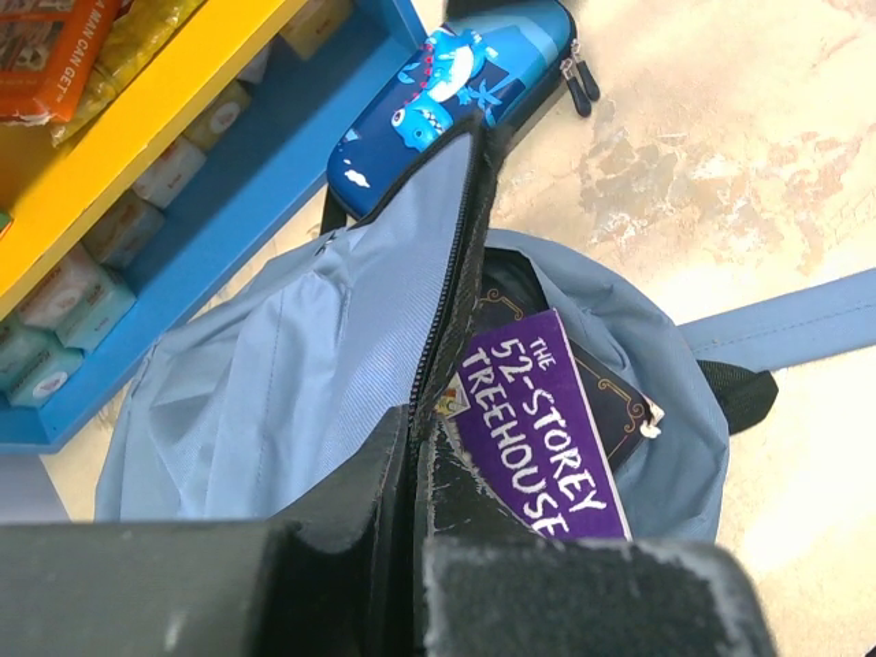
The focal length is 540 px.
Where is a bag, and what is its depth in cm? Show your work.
Pixel: (490, 65)
Edges: (331, 154), (576, 41)
Size in the image = √((576 − 331)² + (154 − 41)²) = 270 px
Real size ≈ 20.3 cm
Distance = focal length × real size / size in the image = 540 × 20.3 / 270 = 40.6 cm
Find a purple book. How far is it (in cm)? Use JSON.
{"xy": [518, 411], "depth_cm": 28.3}
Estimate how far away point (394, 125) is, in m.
0.406
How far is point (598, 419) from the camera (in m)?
0.296
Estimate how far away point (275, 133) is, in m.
0.490
